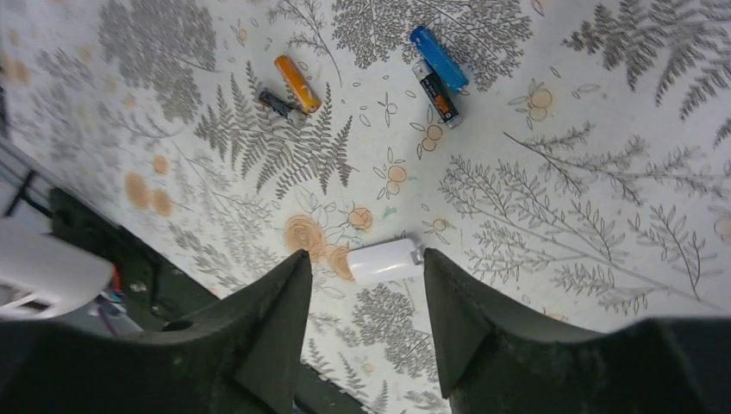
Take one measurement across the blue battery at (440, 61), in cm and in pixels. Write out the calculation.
Physical size ≈ 4.3 cm
Endpoints: (414, 28), (461, 88)
Apparent size = √((461 - 414)² + (88 - 28)²) = 76 px
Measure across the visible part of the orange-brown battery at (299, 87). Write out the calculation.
Physical size ≈ 4.4 cm
Endpoints: (279, 57), (315, 111)
Apparent size = √((315 - 279)² + (111 - 57)²) = 65 px
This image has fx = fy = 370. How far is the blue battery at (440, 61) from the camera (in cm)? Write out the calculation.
Depth = focal length × physical size / apparent size = 370 × 4.3 / 76 = 20.9 cm
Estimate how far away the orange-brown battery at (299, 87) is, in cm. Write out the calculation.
Depth = focal length × physical size / apparent size = 370 × 4.4 / 65 = 25.0 cm
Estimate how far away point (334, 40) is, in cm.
24.2
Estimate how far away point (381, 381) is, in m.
0.30
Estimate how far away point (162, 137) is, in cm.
34.6
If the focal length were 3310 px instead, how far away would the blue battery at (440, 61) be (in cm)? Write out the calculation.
Depth = focal length × physical size / apparent size = 3310 × 4.3 / 76 = 187.3 cm
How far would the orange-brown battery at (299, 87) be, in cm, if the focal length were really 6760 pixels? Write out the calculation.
Depth = focal length × physical size / apparent size = 6760 × 4.4 / 65 = 457.6 cm
